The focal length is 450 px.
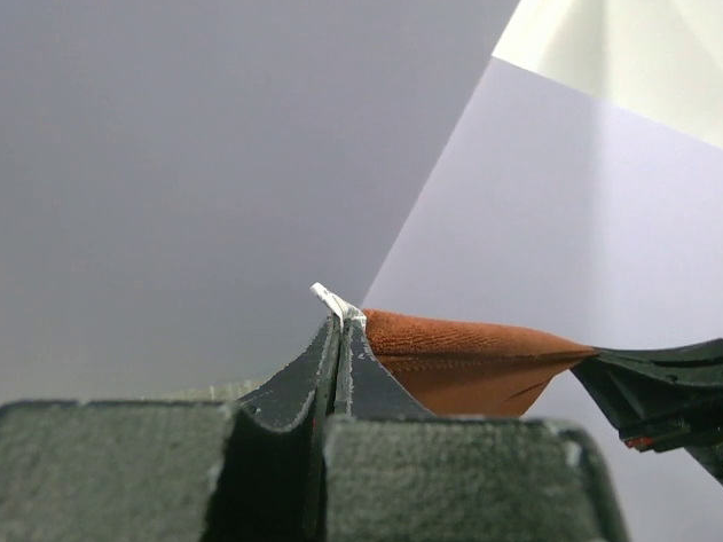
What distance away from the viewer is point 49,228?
2.009 ft

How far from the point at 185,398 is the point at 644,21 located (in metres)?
1.146

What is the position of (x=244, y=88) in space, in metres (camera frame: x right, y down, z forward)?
(-0.172, -0.268, 0.660)

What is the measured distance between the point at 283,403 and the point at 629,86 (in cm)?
95.5

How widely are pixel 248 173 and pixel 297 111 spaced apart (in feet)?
0.426

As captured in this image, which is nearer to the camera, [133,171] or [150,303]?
[133,171]

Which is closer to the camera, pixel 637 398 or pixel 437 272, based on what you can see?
pixel 637 398

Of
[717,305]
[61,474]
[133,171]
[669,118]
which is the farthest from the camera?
[669,118]

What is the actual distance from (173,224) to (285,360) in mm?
509

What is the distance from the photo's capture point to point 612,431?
2.442 feet

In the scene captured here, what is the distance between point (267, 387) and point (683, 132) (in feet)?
2.945

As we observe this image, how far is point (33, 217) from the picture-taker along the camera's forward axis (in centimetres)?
59.2

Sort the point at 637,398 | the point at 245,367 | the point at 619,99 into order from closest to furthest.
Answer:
the point at 637,398 < the point at 619,99 < the point at 245,367

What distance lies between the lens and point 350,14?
687mm

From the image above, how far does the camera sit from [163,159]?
0.650 meters

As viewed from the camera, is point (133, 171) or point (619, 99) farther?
point (619, 99)

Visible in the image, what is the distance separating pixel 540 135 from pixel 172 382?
89.6 centimetres

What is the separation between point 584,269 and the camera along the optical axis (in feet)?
2.691

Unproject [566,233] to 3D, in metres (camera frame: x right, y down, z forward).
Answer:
(0.388, -0.071, 0.845)

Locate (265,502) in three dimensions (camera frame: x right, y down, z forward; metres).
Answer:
(-0.011, 0.027, 0.051)

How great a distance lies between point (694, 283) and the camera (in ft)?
2.321

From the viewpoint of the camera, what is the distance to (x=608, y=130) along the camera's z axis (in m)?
0.803

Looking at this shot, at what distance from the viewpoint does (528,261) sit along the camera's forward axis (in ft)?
2.921
